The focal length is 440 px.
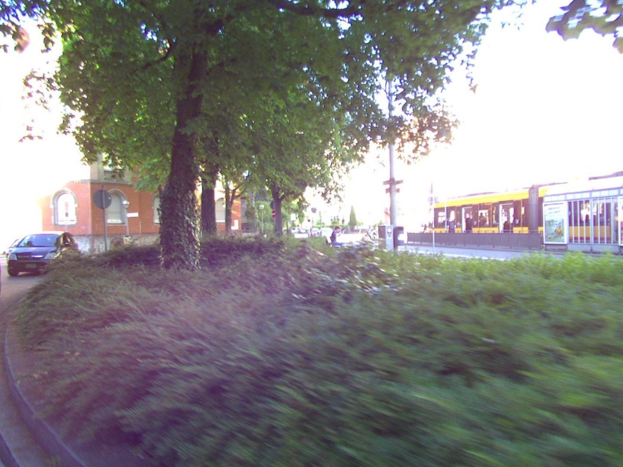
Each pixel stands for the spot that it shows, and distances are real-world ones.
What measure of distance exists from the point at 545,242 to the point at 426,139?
16.2 meters

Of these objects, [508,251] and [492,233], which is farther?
[492,233]

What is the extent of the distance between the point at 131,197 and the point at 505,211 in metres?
28.4

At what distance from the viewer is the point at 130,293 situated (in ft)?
18.3

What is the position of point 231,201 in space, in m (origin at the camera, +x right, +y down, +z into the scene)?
(-7.27, -2.88, 40.65)

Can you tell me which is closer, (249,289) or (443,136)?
(249,289)

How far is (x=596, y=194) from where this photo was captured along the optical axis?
57.6ft

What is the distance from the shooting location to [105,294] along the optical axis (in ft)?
18.1

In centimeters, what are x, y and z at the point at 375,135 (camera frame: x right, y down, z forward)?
(151, -224, 1029)

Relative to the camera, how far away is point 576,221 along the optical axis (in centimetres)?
1872

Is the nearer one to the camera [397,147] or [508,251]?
[397,147]

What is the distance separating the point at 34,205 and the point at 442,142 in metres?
34.0

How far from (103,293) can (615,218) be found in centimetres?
1843

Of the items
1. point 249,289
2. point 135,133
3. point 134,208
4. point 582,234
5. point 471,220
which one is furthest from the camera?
point 134,208

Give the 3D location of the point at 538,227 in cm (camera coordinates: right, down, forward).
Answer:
(1244, -33, 2368)

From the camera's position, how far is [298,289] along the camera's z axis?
648cm

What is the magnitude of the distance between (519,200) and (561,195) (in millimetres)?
5674

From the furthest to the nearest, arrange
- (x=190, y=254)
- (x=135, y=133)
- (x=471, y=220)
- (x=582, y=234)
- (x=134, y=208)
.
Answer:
(x=134, y=208) > (x=471, y=220) > (x=582, y=234) > (x=135, y=133) > (x=190, y=254)

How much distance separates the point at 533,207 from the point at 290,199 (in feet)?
49.6

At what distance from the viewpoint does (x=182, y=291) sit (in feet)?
18.7

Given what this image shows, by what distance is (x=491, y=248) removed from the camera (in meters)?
25.0

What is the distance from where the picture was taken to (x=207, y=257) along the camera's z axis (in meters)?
11.5

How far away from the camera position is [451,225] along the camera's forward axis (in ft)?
95.2
